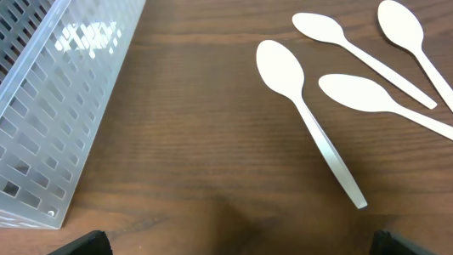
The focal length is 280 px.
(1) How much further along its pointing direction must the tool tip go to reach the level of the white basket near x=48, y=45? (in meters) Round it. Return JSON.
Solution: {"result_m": 0.12}
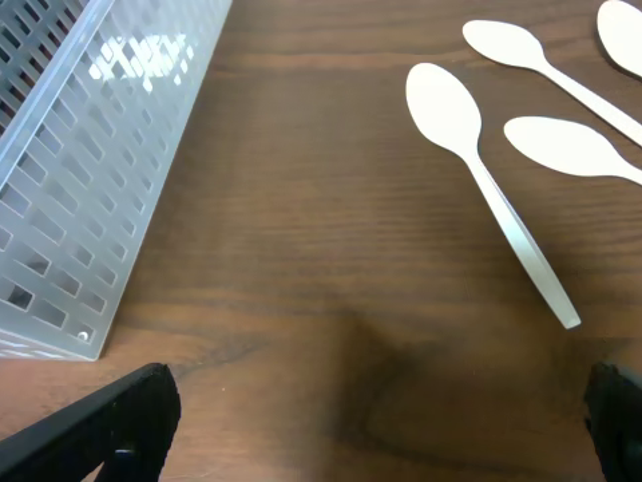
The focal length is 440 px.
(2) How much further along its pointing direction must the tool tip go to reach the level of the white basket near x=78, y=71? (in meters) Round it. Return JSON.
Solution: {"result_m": 0.12}
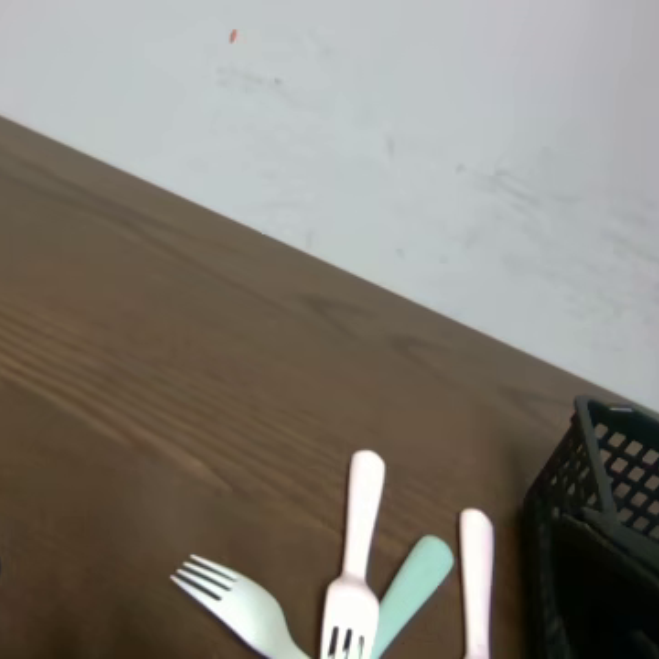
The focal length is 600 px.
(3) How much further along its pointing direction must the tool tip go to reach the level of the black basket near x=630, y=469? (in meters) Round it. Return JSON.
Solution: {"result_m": 0.23}
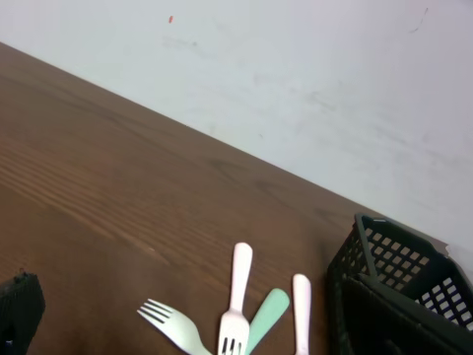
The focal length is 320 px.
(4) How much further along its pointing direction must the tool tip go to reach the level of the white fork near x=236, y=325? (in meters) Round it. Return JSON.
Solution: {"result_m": 0.14}
